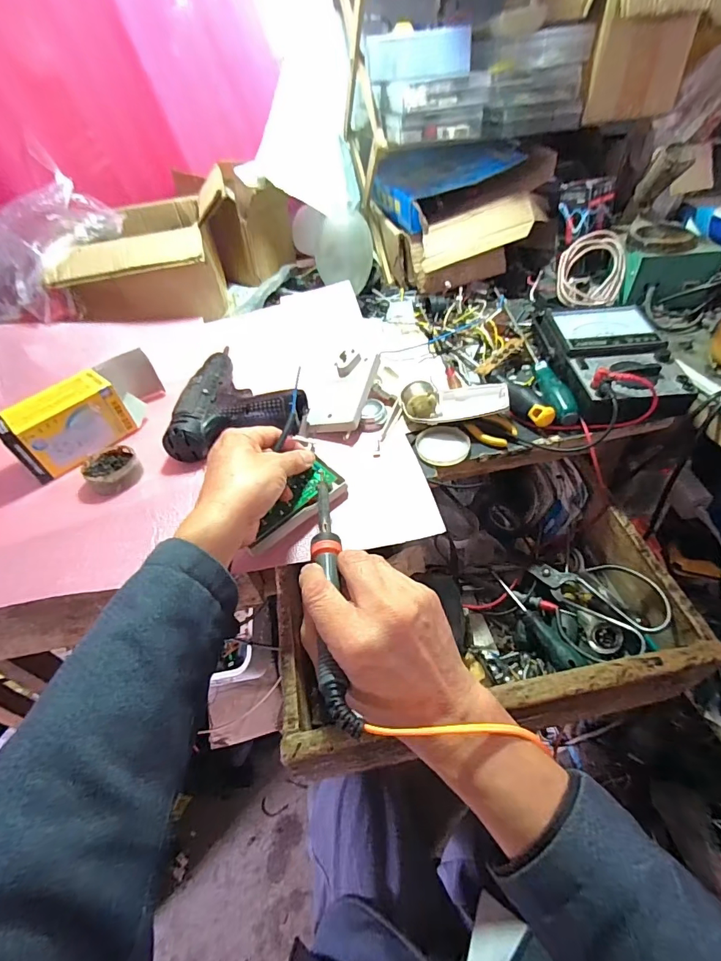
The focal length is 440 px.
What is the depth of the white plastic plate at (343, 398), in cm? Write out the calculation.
Endpoints: (376, 354), (348, 433)
True span ≈ 9.8 cm
Apparent span = √((376 − 348)² + (433 − 354)²) = 84 px
Distance = focal length × true span ÷ apparent span = 440 × 9.8 ÷ 84 = 51.3 cm
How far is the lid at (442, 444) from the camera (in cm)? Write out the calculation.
Endpoints: (414, 447), (471, 447)
True span ≈ 6.1 cm
Apparent span = 471 − 414 = 57 px
Distance = focal length × true span ÷ apparent span = 440 × 6.1 ÷ 57 = 47.1 cm
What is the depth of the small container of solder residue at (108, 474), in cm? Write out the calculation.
Endpoints: (86, 484), (139, 459)
True span ≈ 6.4 cm
Apparent span = √((139 − 86)² + (484 − 459)²) = 59 px
Distance = focal length × true span ÷ apparent span = 440 × 6.4 ÷ 59 = 47.7 cm
